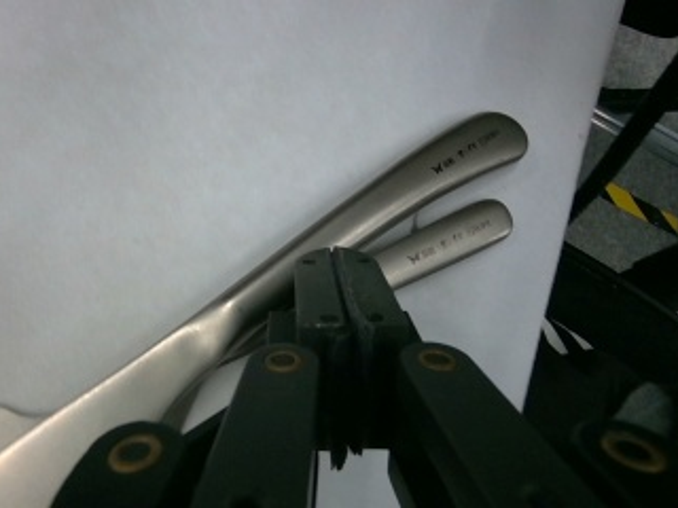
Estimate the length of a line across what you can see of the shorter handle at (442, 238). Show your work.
Physical size ≈ 1.2 cm
Endpoints: (434, 222), (454, 262)
Apparent size = √((454 − 434)² + (262 − 222)²) = 45 px
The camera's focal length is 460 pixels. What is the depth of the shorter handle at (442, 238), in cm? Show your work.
Distance from the camera = focal length × physical size / apparent size = 460 × 1.2 / 45 = 12.3 cm
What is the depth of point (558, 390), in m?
0.199
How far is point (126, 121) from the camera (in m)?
0.118
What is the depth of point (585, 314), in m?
0.306
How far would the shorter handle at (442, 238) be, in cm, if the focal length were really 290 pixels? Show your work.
Distance from the camera = focal length × physical size / apparent size = 290 × 1.2 / 45 = 7.7 cm
